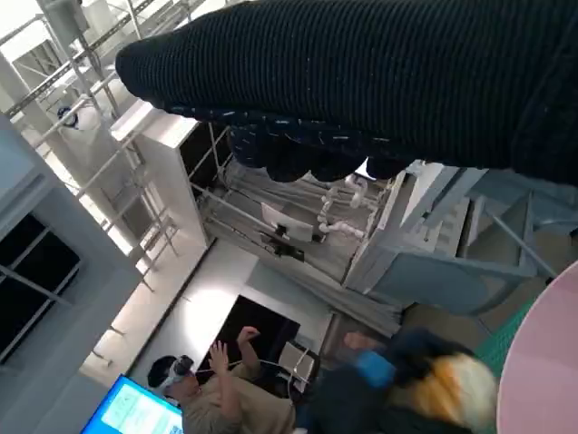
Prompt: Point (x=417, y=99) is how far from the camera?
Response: 71 mm

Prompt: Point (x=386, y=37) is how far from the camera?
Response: 71 mm

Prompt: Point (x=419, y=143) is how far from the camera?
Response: 75 mm

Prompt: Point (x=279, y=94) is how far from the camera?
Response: 81 mm

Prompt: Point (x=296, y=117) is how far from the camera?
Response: 82 mm

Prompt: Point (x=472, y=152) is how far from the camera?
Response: 72 mm

